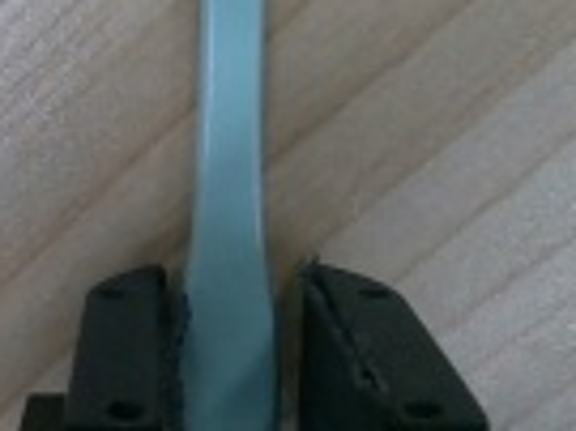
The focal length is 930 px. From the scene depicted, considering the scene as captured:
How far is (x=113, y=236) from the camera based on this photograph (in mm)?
104

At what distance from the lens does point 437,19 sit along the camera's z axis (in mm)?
103

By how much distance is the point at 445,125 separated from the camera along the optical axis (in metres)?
0.106

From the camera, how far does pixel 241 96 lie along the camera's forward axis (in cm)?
10.0

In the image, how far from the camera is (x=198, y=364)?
0.294 ft

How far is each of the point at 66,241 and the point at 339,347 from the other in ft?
0.123

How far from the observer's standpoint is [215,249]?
0.093m

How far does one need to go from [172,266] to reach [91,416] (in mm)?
27

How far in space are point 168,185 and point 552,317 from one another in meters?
0.048

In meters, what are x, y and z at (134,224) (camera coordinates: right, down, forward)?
(-0.017, 0.001, 0.101)

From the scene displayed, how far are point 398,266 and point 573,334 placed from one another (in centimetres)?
2.3

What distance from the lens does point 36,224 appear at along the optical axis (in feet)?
0.334

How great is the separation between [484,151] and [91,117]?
0.043 meters

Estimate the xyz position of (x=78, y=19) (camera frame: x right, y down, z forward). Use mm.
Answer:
(-22, -21, 97)

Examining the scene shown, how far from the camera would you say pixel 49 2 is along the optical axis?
9.6cm

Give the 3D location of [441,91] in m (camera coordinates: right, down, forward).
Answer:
(0.016, -0.013, 0.105)

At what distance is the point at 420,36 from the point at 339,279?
2.7 centimetres

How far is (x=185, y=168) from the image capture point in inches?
4.05
